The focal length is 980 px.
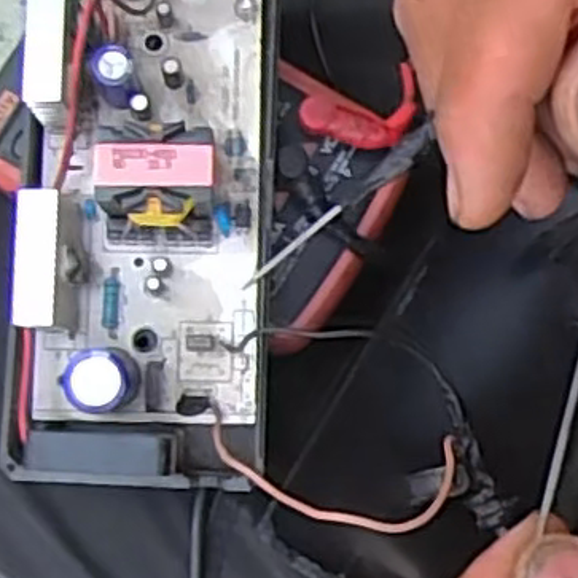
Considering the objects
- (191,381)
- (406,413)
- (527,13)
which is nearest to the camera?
(527,13)

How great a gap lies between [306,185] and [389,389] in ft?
0.247

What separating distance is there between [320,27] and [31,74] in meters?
0.118

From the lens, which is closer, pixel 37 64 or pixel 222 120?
pixel 37 64

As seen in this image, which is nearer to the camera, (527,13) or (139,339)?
(527,13)

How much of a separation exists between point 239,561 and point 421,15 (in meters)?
0.174

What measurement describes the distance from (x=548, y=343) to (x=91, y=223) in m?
0.151

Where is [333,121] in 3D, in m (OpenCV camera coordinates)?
(0.014, -0.053, 0.310)

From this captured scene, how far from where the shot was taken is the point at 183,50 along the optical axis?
0.309 m

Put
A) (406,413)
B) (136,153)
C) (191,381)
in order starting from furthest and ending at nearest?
(406,413) → (191,381) → (136,153)

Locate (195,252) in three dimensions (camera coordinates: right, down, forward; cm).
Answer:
(-2.9, -1.1, 30.3)

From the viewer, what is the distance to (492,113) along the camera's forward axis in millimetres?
193

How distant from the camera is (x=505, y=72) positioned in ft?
0.626

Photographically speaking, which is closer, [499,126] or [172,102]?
[499,126]

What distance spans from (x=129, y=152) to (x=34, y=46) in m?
0.043

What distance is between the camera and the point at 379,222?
32.3 centimetres

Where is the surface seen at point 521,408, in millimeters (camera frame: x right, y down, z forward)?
(75, 39, 325)

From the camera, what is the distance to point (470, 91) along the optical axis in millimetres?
193

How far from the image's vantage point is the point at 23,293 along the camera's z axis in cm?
27.0

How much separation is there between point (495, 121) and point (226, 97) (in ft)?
0.438

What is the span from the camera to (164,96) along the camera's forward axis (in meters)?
0.307

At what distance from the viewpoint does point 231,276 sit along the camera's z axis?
303 mm

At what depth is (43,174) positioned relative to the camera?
11.99 inches
